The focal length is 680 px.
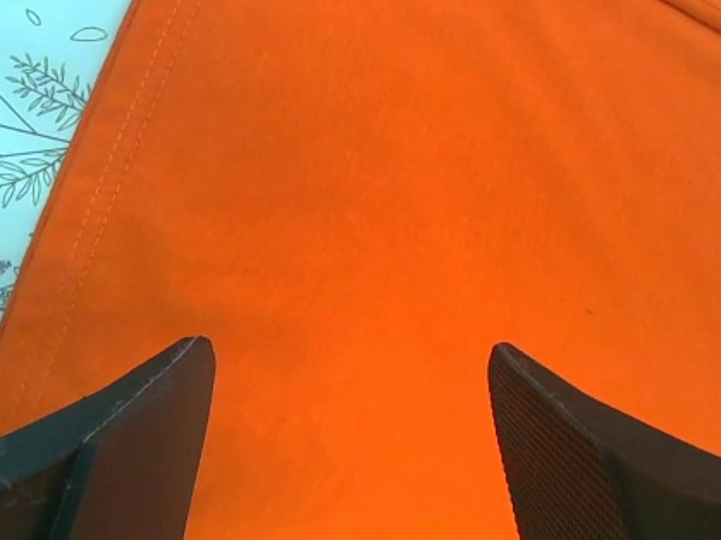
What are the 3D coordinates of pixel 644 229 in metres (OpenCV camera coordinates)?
(0.115, -0.016, 0.275)

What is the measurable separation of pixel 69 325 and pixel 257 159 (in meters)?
0.085

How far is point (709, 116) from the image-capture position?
0.279m

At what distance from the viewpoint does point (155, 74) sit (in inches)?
9.01

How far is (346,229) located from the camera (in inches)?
9.68

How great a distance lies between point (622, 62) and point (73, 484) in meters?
0.259

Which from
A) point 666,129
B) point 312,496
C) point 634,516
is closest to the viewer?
point 634,516

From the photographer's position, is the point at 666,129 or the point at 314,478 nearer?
the point at 314,478

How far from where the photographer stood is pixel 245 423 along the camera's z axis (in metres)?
0.239

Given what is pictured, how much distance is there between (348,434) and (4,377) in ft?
0.391

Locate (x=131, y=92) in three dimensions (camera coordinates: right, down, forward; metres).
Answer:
(-0.077, -0.060, 0.227)

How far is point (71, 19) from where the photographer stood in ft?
0.732

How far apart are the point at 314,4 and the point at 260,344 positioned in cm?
12.3

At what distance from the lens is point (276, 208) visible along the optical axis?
9.44 inches

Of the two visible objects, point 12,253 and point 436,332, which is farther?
point 436,332

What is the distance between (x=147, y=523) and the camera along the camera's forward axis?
106 mm

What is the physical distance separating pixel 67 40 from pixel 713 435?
0.294 metres

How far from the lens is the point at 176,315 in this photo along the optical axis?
23.3 centimetres

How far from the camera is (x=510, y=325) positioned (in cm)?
26.2

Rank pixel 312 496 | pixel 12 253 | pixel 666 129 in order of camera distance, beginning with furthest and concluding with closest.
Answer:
pixel 666 129 → pixel 312 496 → pixel 12 253

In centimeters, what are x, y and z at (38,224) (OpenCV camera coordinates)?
(-10.7, -1.5, 22.2)

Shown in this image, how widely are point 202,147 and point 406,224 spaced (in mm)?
79

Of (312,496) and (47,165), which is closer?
(47,165)
